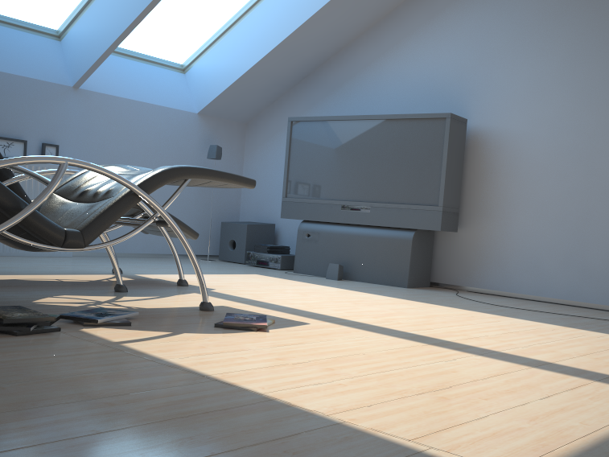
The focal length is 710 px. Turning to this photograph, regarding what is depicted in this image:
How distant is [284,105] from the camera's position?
759 cm

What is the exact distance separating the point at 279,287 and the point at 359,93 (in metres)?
2.60

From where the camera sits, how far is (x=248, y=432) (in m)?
1.60

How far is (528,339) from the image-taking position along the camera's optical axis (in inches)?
135

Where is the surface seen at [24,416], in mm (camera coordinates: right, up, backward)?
(-628, -422, -1613)

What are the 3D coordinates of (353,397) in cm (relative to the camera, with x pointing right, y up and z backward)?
(14, -48, -200)

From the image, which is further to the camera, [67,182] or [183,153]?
[183,153]

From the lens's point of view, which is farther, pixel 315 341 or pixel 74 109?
pixel 74 109

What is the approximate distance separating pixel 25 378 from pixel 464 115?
4.86 metres

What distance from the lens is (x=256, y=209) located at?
7808 millimetres

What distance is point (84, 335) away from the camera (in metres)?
2.65

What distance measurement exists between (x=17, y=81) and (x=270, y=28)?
89.6 inches

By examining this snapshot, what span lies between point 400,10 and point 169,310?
4.24m

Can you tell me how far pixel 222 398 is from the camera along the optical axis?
1.89 m

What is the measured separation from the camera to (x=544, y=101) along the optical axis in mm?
5616

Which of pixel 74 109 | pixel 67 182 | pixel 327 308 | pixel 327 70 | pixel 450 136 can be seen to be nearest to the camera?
pixel 67 182

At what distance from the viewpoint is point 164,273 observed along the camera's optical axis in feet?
18.2

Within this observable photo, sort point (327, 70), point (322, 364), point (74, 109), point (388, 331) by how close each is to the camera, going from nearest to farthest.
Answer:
point (322, 364), point (388, 331), point (74, 109), point (327, 70)

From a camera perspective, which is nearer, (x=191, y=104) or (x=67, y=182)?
(x=67, y=182)

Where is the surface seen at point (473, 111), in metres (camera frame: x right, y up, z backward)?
(1.43, 0.99, -6.05)

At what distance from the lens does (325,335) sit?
10.1 feet

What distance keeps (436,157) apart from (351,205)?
896 mm

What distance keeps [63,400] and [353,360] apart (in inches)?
43.6
